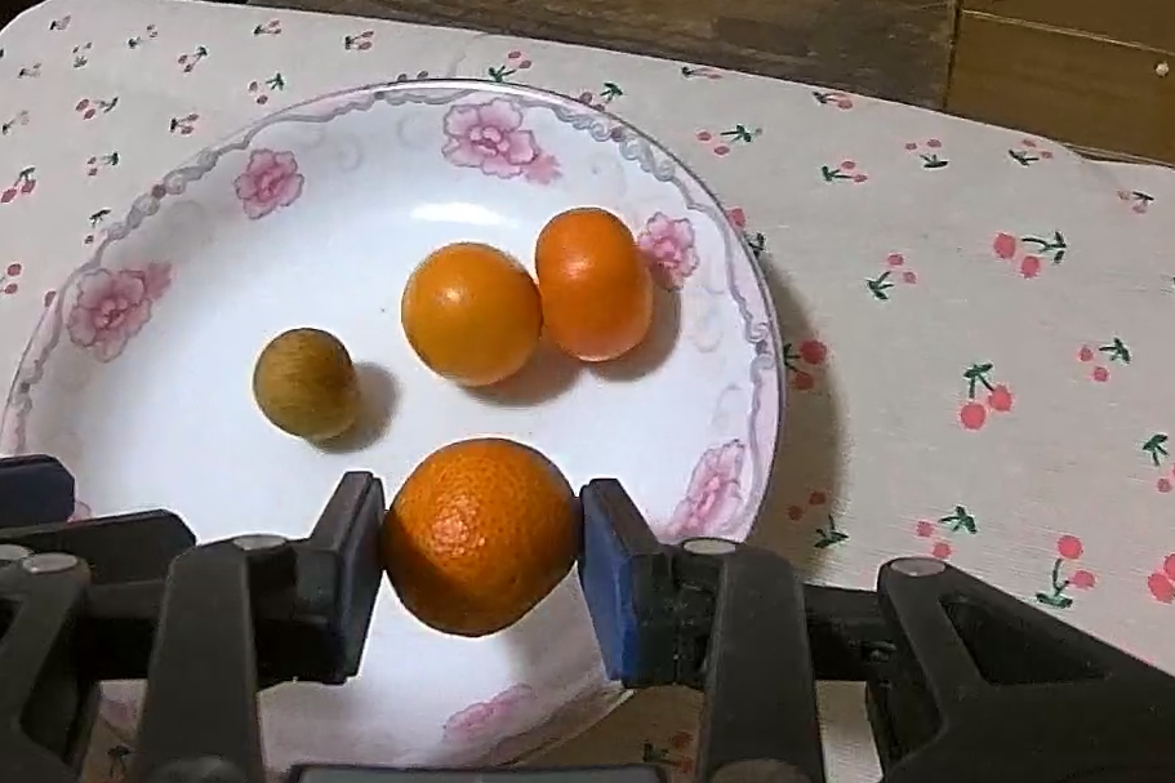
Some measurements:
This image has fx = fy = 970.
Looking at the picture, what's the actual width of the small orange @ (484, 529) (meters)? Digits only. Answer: 0.030
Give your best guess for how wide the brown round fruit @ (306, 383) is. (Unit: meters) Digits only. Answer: 0.025
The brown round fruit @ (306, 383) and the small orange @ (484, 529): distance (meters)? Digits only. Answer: 0.096
